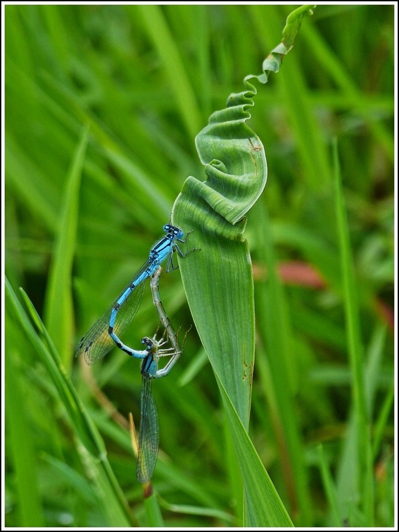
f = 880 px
The actual distance between the spot at (365, 269) and the damselfly at (145, 390) is close to 108 millimeters.
The actual distance between the spot at (335, 392) and the mating damselfly pair at (153, 346) is close to 94 millimeters.
From the lens, the damselfly at (145, 390) is about 175 millimeters away.
The nearer to the camera, of the spot at (300, 320) and the mating damselfly pair, is the mating damselfly pair.
The estimated distance from the spot at (193, 449) to the spot at (300, 320) is 46 millimeters.
Along the camera's viewing axis, the spot at (335, 392) is 250 millimeters out.
